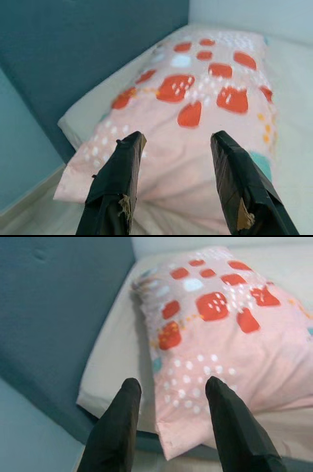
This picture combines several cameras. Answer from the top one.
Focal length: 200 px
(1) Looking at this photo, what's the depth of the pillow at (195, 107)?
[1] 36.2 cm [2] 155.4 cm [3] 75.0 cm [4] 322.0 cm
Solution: [1]
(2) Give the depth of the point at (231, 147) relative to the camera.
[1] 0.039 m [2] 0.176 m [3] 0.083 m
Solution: [3]
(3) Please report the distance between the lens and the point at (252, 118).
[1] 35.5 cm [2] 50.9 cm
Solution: [1]
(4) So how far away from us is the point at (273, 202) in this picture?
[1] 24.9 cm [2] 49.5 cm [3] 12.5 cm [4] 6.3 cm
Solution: [4]
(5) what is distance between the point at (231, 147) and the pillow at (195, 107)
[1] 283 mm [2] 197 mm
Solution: [1]
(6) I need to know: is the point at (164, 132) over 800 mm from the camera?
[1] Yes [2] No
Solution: [2]
